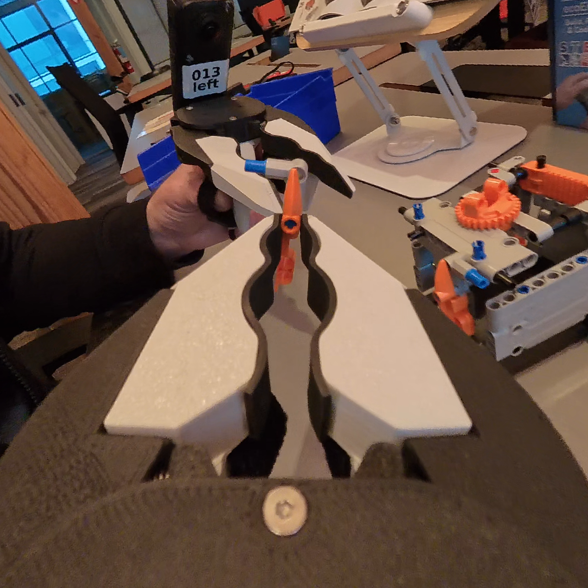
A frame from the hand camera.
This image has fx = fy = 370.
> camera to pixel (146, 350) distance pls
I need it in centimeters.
7.9 cm
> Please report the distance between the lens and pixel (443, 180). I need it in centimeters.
39.6 cm
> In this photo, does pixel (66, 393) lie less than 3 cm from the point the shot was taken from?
no
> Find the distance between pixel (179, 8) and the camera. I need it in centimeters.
22.4 cm
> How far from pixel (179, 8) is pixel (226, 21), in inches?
1.4 in
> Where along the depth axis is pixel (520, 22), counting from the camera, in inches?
79.6 in
